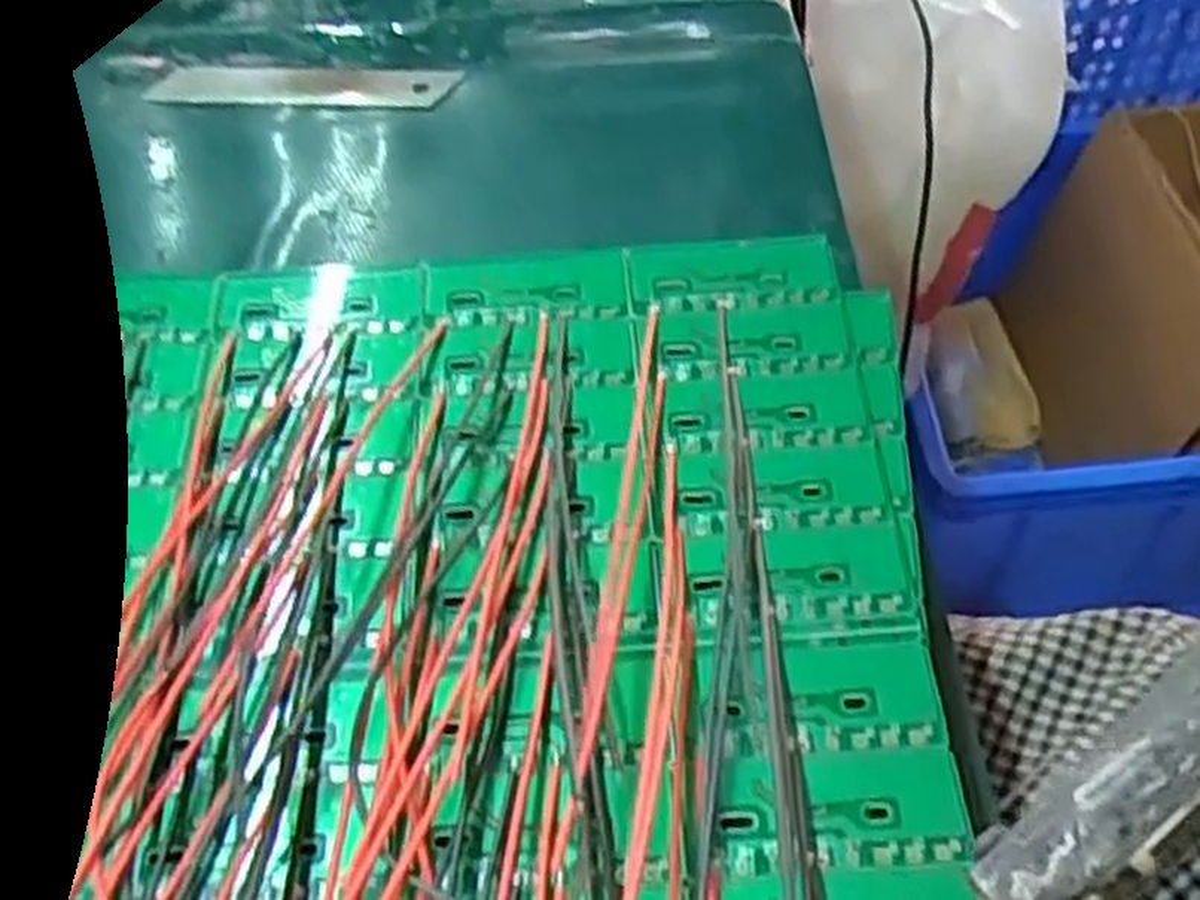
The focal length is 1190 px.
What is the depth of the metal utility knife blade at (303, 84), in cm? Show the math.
Endpoints: (152, 84), (454, 90)
Real span ≈ 9.6 cm
Span in the image = √((454 − 152)² + (90 − 84)²) = 302 px
Depth = focal length × real span / span in the image = 1190 × 9.6 / 302 = 37.8 cm
